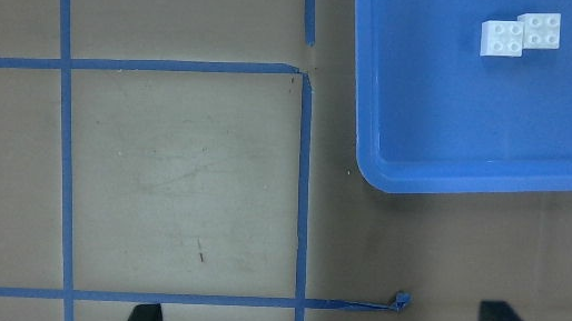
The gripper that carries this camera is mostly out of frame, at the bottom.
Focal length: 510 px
Relative to the gripper's fingertips, the blue tray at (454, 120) is positioned 15.5 cm right, 2.3 cm up and 34.7 cm forward.
